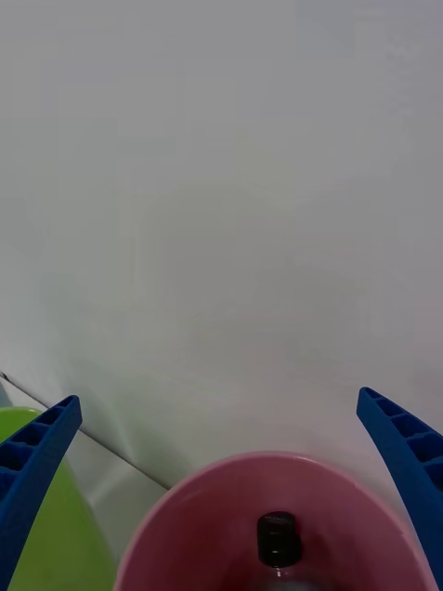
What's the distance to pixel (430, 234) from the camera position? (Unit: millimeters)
175 mm
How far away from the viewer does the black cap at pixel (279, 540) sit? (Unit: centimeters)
24.8 cm
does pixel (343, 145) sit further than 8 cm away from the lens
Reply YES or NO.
YES
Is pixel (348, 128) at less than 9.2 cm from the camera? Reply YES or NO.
NO
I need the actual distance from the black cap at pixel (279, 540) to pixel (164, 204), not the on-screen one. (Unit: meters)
0.251 m
